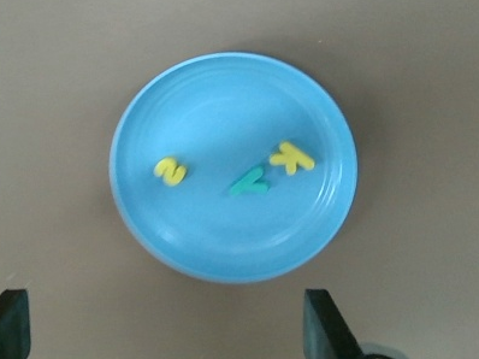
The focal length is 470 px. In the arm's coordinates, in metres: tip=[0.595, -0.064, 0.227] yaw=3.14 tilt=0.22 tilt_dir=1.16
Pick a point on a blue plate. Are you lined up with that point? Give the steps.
Blue plate: pixel (219, 112)
Spot straight below the gripper: (210, 118)
Gap right in the picture ≈ 0.008 m
Gap up in the picture ≈ 0.004 m
Picture right, in the arm's axes = (cos(yaw), sin(yaw)) = (cos(3.14), sin(3.14)) = (-1.000, 0.002)
Picture up, in the arm's axes = (-sin(yaw), cos(yaw)) = (-0.002, -1.000)
Move = gap right × picture right + gap up × picture up = 0.008 × (-1.000, 0.002) + 0.004 × (-0.002, -1.000) = (-0.008, -0.004) m
Goal = tip + move = (0.595, -0.064) + (-0.008, -0.004) = (0.587, -0.068) m
Distance to move = √((-0.008)² + (-0.004)²) = 0.009 m
Lined up (within 0.02 m)? 0.009 < 0.02, so yes
